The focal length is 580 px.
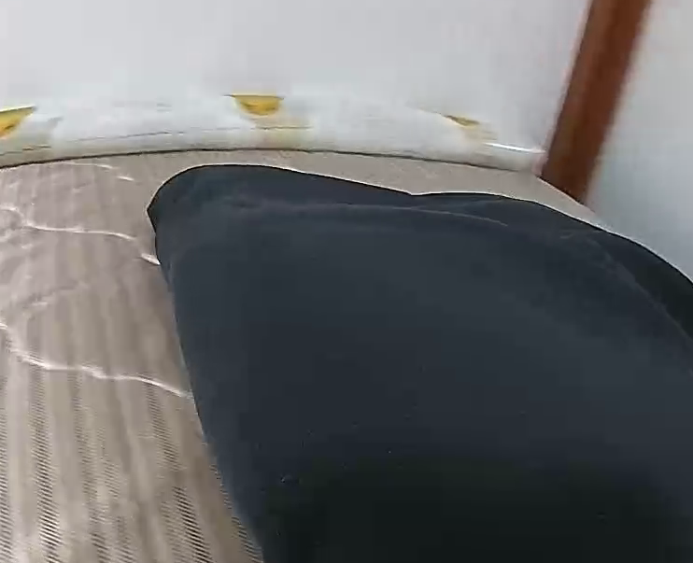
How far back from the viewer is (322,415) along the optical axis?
11.9 centimetres

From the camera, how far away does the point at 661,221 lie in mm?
649

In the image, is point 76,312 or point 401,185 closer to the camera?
point 76,312

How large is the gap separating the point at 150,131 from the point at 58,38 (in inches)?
5.42

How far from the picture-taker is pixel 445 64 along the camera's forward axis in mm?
648

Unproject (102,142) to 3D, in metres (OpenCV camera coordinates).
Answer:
(-0.212, -0.136, 0.470)

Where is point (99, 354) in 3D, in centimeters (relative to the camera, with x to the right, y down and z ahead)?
(-11.1, 2.8, 23.9)

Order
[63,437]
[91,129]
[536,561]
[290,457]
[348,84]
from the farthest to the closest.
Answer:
[348,84]
[91,129]
[63,437]
[290,457]
[536,561]

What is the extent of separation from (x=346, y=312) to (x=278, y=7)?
1.613 feet

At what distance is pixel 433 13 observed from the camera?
608 millimetres

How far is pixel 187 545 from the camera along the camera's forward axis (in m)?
0.16

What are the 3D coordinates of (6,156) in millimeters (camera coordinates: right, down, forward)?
(-288, -129, 429)

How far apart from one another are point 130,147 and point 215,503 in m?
0.39

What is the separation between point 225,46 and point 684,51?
0.53 metres

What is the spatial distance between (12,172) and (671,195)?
27.95 inches

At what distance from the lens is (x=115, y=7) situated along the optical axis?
1.532 feet

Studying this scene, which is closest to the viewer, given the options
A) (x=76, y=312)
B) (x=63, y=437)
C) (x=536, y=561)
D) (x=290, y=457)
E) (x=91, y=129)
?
(x=536, y=561)

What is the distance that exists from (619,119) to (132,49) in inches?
23.24

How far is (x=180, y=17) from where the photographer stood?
1.642 ft

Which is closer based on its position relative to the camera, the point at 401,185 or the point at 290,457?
the point at 290,457

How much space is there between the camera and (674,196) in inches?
24.88

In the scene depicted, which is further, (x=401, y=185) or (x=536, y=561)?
(x=401, y=185)

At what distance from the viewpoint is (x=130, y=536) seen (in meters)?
0.16
